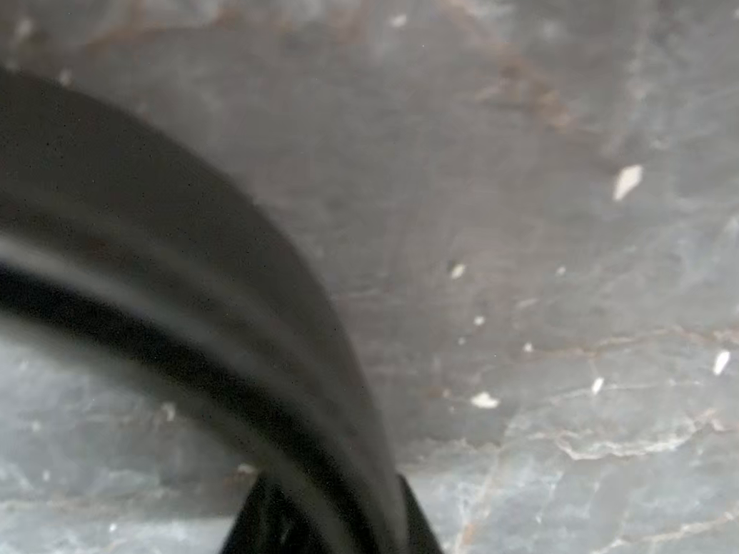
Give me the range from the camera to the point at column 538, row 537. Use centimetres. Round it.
13 centimetres
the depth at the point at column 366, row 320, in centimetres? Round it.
8 centimetres
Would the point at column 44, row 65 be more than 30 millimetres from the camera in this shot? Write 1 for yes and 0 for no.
1
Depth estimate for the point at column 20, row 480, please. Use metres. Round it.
0.08 metres
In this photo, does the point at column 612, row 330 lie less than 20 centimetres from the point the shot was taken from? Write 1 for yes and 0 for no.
1
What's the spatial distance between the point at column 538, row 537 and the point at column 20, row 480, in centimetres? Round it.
11 centimetres
